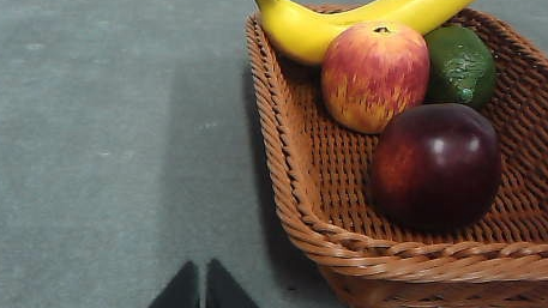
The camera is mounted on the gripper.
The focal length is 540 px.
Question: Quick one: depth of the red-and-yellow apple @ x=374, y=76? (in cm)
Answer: 34.0 cm

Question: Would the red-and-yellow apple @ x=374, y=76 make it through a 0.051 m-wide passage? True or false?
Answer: false

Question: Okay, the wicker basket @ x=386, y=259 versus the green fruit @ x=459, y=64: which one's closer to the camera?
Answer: the wicker basket

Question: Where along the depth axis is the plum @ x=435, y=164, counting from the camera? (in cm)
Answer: 26.4 cm

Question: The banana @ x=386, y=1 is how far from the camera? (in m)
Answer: 0.407 m

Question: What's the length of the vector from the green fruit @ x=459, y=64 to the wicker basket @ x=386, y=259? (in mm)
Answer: 212 mm

